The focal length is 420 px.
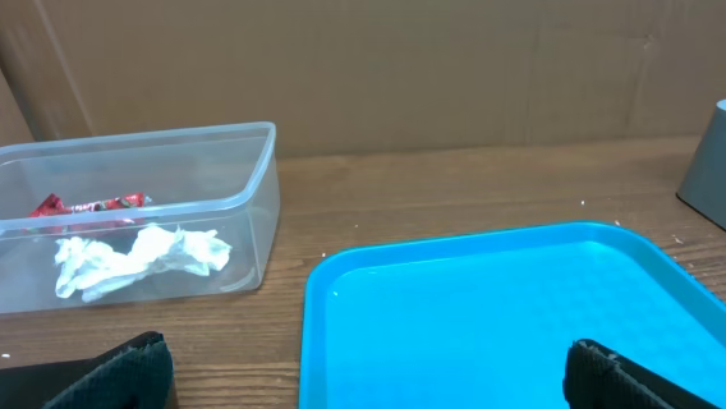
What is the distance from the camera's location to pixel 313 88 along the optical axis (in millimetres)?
572

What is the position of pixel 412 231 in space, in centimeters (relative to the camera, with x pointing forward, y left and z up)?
(43.6, -5.2, -2.9)

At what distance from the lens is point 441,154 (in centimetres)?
60.0

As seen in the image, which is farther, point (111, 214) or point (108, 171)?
point (108, 171)

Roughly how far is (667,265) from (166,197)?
51.4 centimetres

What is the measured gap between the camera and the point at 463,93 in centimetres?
56.9

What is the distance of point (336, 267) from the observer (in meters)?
0.37

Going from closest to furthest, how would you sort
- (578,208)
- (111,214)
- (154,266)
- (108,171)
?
(111,214) < (154,266) < (578,208) < (108,171)

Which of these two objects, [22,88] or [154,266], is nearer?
[154,266]

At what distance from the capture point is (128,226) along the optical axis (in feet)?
1.04

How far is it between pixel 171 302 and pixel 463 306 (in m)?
0.25

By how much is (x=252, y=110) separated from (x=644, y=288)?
0.51 metres

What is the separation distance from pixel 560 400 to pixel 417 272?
152 mm

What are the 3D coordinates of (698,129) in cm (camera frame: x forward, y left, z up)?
(58.8, -48.6, 10.8)

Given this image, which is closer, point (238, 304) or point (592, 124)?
point (238, 304)

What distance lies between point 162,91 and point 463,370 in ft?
1.78

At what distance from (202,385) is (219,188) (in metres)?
0.26

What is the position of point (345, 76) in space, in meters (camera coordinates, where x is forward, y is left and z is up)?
(0.561, 0.023, 0.173)

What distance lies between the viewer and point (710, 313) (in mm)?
293

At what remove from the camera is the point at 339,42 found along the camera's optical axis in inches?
21.25

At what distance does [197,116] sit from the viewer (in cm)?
60.4

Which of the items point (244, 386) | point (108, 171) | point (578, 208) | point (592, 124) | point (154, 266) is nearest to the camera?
point (244, 386)

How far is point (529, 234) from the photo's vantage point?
1.280 ft
